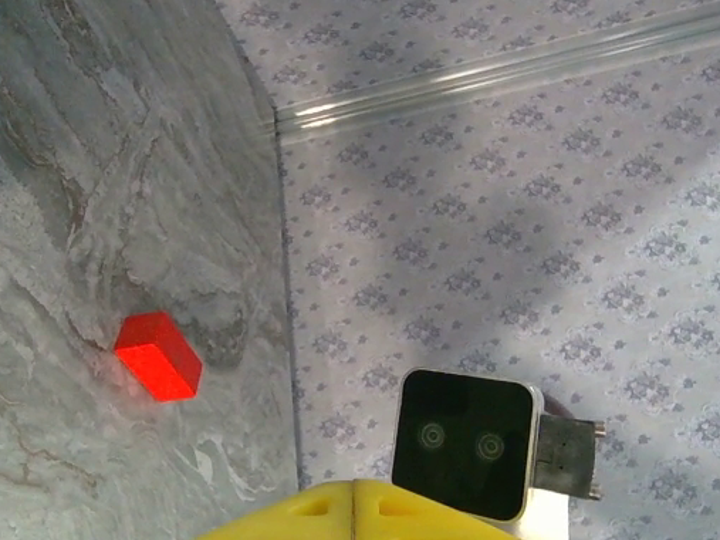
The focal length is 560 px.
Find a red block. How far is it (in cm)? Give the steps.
Location: (152, 347)
Endpoints: (131, 317), (186, 398)
Span in the image = sqrt((186 - 131)^2 + (398 - 317)^2) = 98 px
Actual span ≈ 6.7 cm
Distance from the camera = focal length * actual span / span in the image = 560 * 6.7 / 98 = 38.3 cm
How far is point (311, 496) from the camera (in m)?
0.08
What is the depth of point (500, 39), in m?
0.78
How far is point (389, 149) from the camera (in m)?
0.84
